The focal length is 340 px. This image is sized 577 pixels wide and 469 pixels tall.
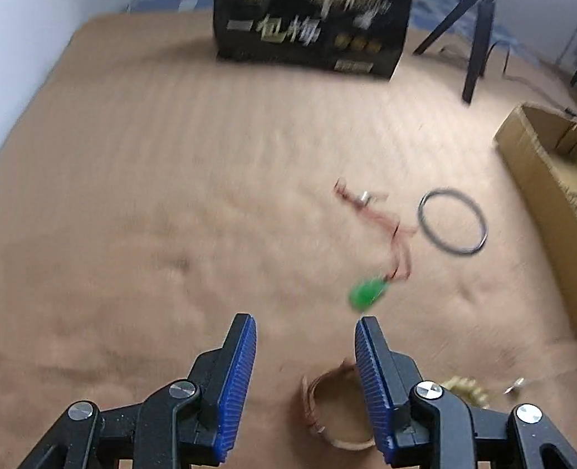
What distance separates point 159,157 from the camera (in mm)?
293

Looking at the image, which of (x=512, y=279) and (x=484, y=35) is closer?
(x=512, y=279)

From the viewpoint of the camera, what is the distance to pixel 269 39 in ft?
1.207

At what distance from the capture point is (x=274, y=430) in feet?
0.613

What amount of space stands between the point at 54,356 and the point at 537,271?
0.413 meters

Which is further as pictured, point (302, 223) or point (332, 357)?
point (302, 223)

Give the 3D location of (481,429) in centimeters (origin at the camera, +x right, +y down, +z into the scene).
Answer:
(4.6, 4.7, 6.3)

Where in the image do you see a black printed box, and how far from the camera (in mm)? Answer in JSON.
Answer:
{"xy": [313, 20], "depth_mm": 353}

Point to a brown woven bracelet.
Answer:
(309, 402)

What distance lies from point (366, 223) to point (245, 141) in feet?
0.441

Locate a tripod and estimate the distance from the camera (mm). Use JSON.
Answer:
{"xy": [480, 32], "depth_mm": 355}

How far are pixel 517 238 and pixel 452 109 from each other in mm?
199

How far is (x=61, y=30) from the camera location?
0.371m

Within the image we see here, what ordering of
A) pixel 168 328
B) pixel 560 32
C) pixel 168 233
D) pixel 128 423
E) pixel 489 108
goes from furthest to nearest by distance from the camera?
pixel 560 32, pixel 489 108, pixel 168 233, pixel 168 328, pixel 128 423

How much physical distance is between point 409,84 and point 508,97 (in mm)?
203

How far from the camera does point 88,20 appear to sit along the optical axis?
0.432 metres

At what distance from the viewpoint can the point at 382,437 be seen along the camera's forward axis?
0.069m

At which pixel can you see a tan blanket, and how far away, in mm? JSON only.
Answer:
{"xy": [135, 199], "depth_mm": 266}

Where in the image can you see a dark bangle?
[420, 215]

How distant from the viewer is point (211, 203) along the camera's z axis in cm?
27.1

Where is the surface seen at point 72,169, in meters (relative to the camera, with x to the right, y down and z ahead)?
(-0.208, -0.063, 0.279)

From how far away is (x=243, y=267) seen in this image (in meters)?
0.244

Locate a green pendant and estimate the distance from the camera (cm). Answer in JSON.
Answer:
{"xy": [366, 293], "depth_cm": 24.1}
